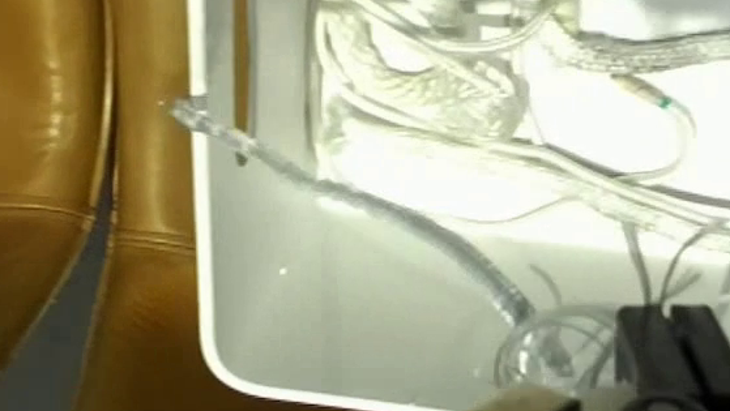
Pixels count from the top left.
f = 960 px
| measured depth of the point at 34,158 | 22.1 inches |
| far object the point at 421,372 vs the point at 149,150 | the point at 149,150 |
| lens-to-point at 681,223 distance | 20.9 inches |
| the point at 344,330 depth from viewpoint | 19.2 inches |
